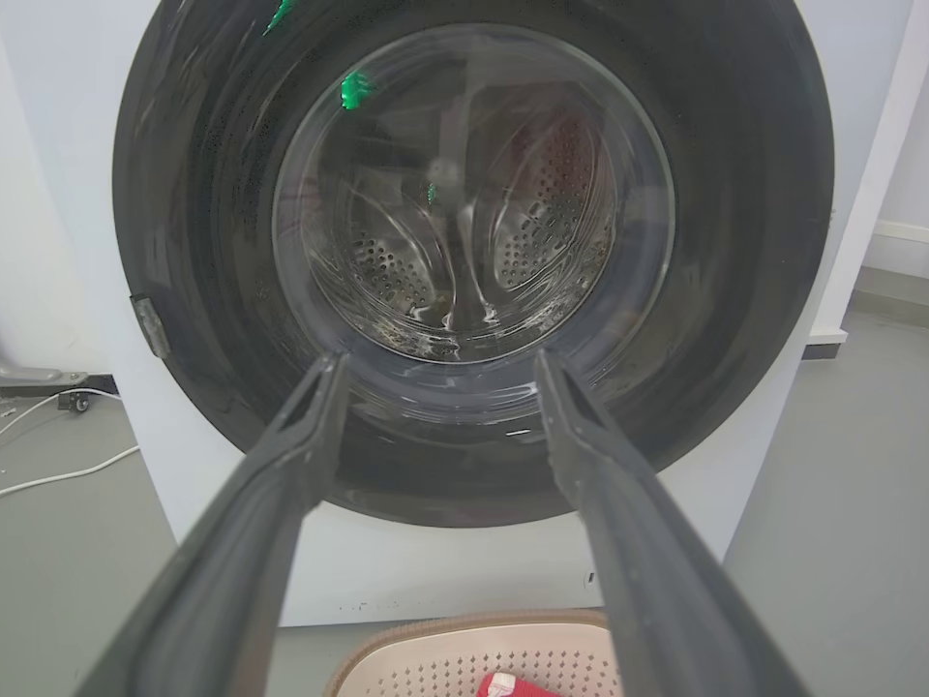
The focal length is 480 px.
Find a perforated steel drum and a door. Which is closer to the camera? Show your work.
Perforated steel drum: at (553, 224), depth ≈ 41.4 cm
Door: at (737, 243), depth ≈ 34.0 cm
Compare the depths: 34.0 < 41.4
Closer to the camera: door
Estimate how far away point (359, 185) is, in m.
0.38
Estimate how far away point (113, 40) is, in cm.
29.2
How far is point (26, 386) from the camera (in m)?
1.05
